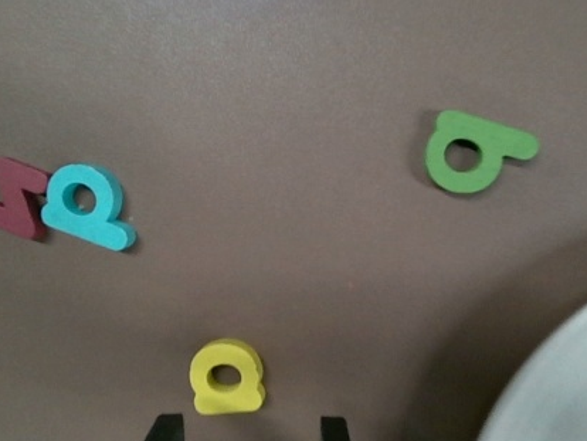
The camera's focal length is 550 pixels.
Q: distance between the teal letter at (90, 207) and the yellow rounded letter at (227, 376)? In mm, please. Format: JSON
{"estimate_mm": 77}
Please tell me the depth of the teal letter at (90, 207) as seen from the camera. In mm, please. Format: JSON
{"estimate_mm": 193}
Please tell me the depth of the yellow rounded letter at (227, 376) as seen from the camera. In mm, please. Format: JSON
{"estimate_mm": 193}
